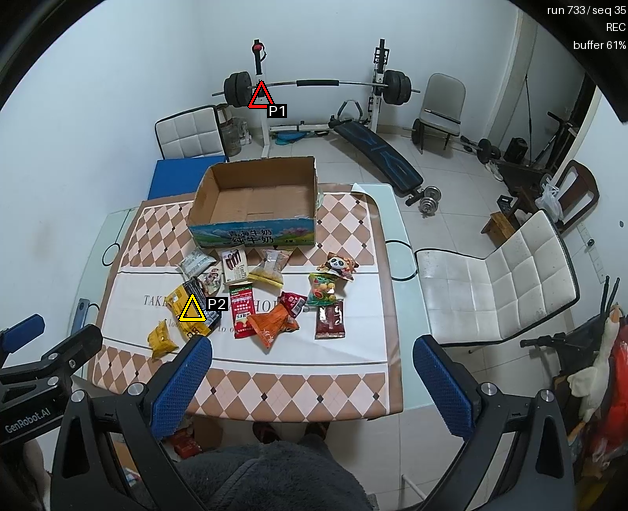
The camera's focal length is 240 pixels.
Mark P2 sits 0.527 m from the camera.
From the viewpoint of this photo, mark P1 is 1.594 m away.
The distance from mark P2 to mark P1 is 1.844 m.
